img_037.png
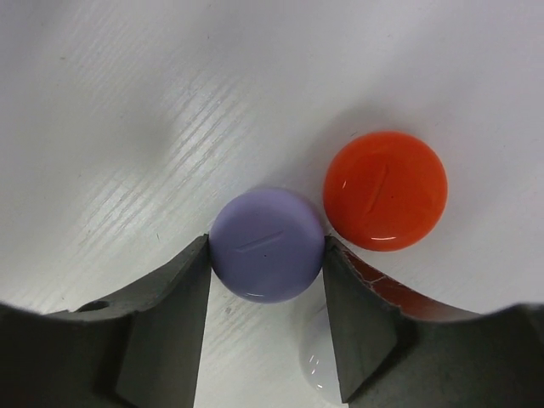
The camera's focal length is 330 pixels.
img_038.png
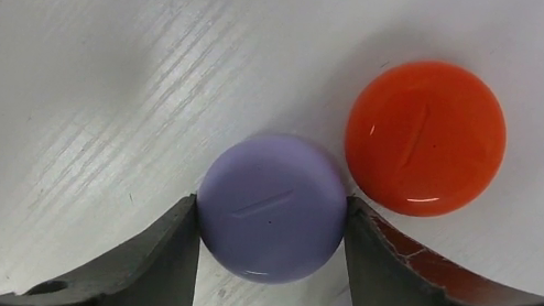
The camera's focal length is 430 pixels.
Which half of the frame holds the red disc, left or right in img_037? right
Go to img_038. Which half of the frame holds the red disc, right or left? right
